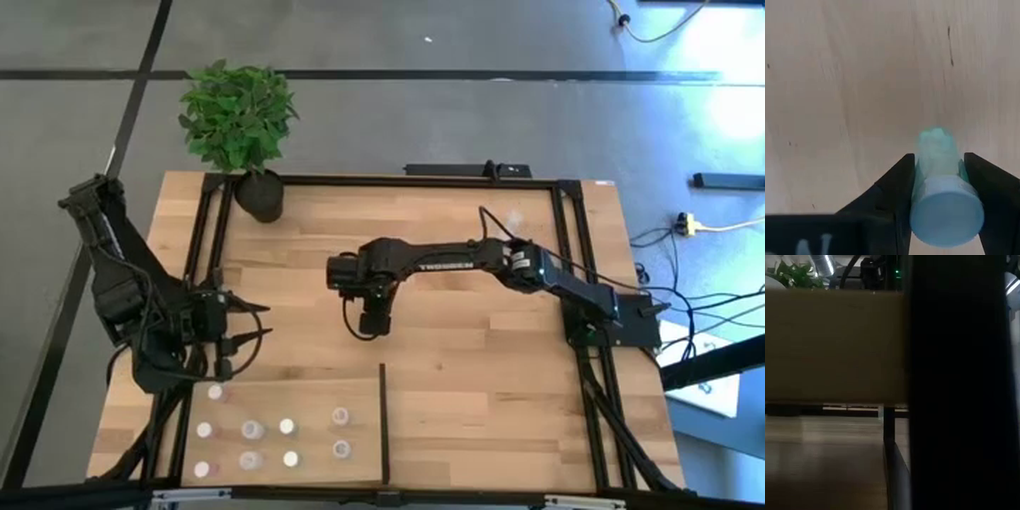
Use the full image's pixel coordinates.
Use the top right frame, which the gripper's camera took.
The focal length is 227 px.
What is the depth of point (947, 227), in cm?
7.4
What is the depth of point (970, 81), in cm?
13.6
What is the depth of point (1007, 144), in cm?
14.8
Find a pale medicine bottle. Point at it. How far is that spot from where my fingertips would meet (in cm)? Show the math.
Where the fingertips would meet: at (942, 165), depth ≈ 10.9 cm
Pale medicine bottle: at (939, 185), depth ≈ 7.4 cm
Ahead = object depth - fingertip depth = 7.4 - 10.9 = -3.5 cm
Right of the fingertips ≈ -0.4 cm
Down from the fingertips ≈ 0.1 cm
Straight-line distance = √(ahead² + right² + down²) = √((-3.5)² + (-0.4)² + 0.1²) = 3.5 cm
